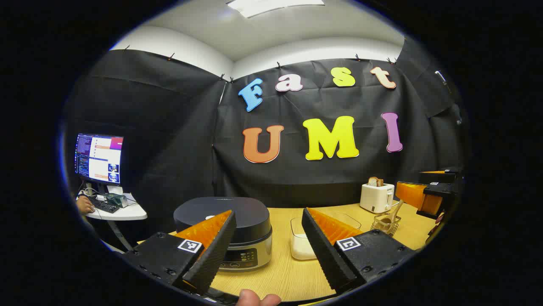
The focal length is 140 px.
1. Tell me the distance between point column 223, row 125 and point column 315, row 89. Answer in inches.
31.2 in or so.
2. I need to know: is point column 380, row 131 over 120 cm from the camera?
no
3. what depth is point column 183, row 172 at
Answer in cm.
Roughly 81.9 cm from the viewpoint.
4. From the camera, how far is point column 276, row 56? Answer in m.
Point column 276, row 56 sits about 1.170 m away.
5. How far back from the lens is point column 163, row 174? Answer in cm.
About 70.5 cm from the camera.
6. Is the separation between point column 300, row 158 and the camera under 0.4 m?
no
